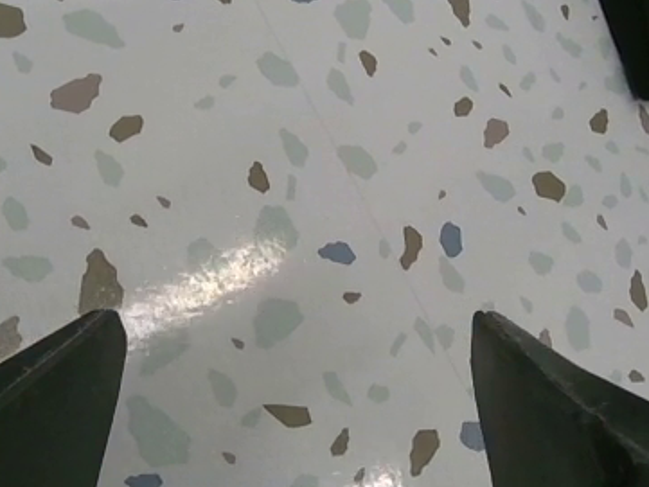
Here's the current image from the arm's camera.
Camera distance of the surface at (268, 401)?
=> It's about 0.248 m away.
Which is closer to where the photo was taken from, the surface at (581, 295) or the surface at (17, 29)?
=> The surface at (17, 29) is closer.
Does the surface at (114, 169) or the surface at (452, 247) sit farther from the camera?
=> The surface at (452, 247) is farther.
Is it the surface at (435, 29) or the surface at (263, 459) that's farther from the camera?
=> My answer is the surface at (435, 29).
